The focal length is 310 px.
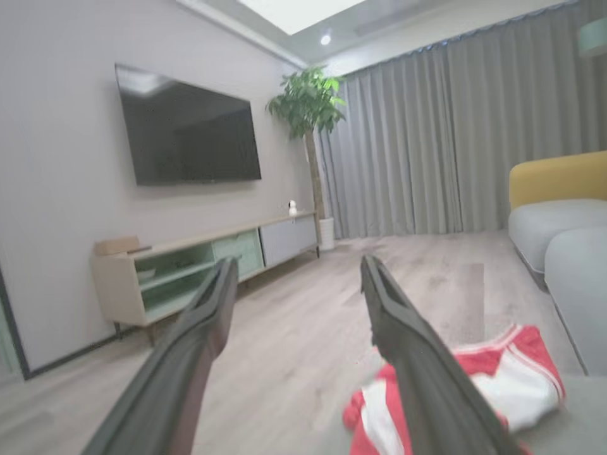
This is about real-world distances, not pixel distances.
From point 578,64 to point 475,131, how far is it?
3.306 ft

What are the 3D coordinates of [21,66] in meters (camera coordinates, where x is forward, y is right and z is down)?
(1.467, -1.395, -0.803)

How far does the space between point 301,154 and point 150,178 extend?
208.6 cm

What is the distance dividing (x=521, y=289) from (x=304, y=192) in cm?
249.1

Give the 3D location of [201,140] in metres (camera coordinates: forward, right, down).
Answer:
(2.306, -0.756, -0.645)

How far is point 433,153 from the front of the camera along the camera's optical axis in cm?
354.8

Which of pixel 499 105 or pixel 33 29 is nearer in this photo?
pixel 33 29

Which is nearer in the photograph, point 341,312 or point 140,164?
point 341,312

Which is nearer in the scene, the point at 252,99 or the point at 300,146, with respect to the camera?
the point at 252,99

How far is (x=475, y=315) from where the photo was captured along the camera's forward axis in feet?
4.725

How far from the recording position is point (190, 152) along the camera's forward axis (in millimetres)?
2216

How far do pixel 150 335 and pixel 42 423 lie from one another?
607 millimetres

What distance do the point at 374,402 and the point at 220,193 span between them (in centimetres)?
241.4

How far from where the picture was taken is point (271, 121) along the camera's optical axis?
324.0 cm

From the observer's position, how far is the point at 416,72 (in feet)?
11.516

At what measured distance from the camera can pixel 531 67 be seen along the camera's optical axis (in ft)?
9.922

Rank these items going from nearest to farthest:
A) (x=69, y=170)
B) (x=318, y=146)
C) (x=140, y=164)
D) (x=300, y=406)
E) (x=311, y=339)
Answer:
(x=300, y=406)
(x=311, y=339)
(x=69, y=170)
(x=140, y=164)
(x=318, y=146)

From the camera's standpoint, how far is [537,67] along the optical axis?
300.3 centimetres

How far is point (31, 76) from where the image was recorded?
1.505m

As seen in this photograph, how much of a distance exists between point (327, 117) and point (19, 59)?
7.966 feet

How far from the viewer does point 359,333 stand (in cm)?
145.3

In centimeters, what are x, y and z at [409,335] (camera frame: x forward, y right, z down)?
(7.7, 2.7, 2.7)

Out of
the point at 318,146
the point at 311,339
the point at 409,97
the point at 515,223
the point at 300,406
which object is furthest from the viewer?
the point at 318,146
